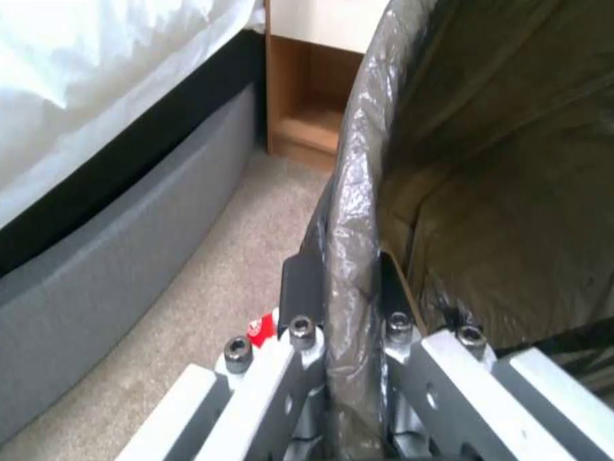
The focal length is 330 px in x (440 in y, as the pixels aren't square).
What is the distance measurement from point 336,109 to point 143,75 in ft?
2.39

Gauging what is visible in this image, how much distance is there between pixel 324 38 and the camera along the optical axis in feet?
2.70

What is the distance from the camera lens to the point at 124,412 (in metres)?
0.53

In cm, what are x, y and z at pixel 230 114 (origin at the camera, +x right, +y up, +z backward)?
(-18.7, 21.2, -80.2)

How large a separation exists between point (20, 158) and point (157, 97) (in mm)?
212

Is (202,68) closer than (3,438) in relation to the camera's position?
No

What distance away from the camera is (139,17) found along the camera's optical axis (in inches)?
18.45

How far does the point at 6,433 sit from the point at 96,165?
32.4 cm

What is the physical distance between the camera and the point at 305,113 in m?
1.10

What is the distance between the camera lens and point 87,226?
50.9 centimetres

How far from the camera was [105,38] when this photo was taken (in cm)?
42.7

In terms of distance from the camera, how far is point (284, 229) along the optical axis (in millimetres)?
841

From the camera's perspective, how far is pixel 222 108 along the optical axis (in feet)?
2.59

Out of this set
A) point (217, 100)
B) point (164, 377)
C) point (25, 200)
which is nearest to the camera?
point (25, 200)

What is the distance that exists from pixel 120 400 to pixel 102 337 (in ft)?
0.29

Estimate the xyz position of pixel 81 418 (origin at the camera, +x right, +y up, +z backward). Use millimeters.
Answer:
(-365, -229, -519)

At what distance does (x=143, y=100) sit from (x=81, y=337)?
306mm

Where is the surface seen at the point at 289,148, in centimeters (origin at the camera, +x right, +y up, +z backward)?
(-5.6, 19.2, -103.9)

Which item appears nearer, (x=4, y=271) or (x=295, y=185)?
(x=4, y=271)

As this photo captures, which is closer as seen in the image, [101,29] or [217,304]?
[101,29]

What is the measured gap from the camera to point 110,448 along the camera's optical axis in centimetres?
49.6

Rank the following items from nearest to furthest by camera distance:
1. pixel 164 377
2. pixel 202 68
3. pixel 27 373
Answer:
1. pixel 27 373
2. pixel 164 377
3. pixel 202 68

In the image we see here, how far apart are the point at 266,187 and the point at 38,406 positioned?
614 mm
